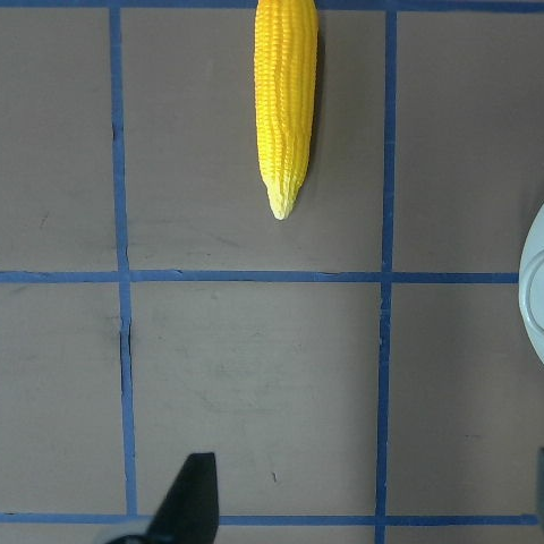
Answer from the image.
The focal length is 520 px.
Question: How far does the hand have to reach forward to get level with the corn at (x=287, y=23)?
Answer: about 275 millimetres

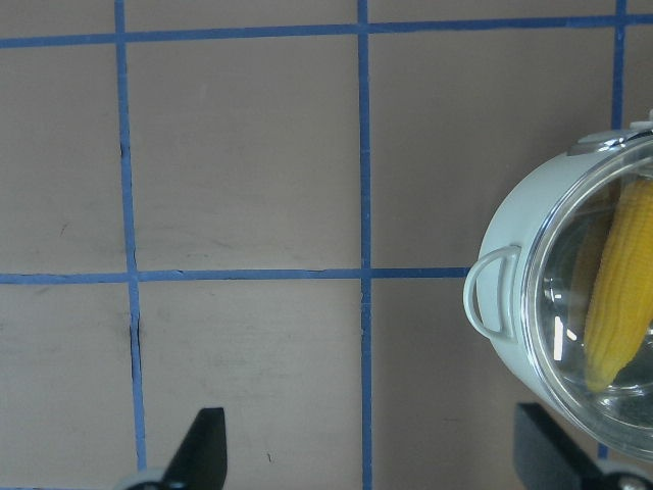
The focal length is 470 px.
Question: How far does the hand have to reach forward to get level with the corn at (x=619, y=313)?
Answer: about 218 millimetres

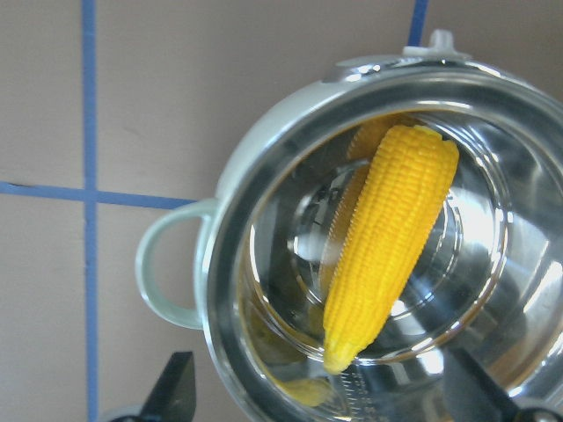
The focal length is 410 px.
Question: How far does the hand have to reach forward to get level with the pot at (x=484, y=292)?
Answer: about 135 millimetres

